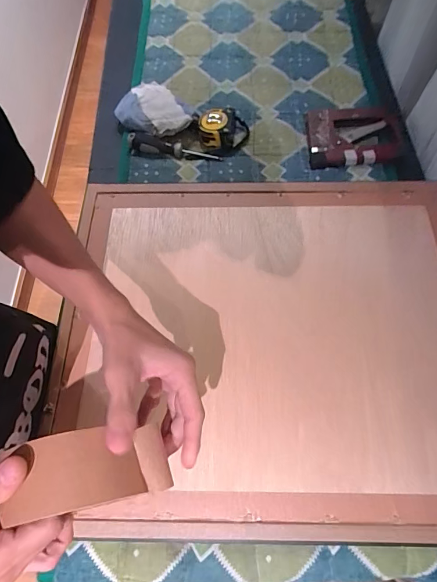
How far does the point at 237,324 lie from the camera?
0.508 m

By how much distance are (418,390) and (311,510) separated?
0.692 ft

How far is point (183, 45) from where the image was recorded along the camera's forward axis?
77.7 cm

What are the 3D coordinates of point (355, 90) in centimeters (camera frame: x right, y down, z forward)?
(26.8, -39.4, 69.2)

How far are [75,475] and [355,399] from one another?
1.181 ft

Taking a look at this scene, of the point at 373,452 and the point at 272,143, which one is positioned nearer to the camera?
the point at 373,452

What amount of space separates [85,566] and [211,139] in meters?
0.653

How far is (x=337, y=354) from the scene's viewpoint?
492mm

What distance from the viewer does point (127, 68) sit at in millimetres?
811

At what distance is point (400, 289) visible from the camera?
0.532m

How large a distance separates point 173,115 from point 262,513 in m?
0.631

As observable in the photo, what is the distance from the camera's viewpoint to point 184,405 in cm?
28.6

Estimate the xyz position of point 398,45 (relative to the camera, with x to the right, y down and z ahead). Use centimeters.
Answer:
(36.4, -49.6, 71.3)

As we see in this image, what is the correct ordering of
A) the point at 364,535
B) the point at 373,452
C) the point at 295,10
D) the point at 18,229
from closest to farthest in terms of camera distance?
1. the point at 18,229
2. the point at 364,535
3. the point at 373,452
4. the point at 295,10

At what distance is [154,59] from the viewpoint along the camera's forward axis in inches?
30.42

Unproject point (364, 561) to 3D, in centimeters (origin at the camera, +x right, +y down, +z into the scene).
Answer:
(16.4, 30.4, 39.7)

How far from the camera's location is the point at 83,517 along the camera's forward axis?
1.354 feet

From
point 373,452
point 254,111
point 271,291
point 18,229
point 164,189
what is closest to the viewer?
point 18,229

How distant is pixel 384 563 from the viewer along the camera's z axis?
0.401 meters

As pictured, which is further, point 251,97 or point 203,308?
point 251,97

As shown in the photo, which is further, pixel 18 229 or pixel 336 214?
pixel 336 214

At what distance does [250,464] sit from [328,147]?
0.523m

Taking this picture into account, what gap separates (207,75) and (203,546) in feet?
2.647
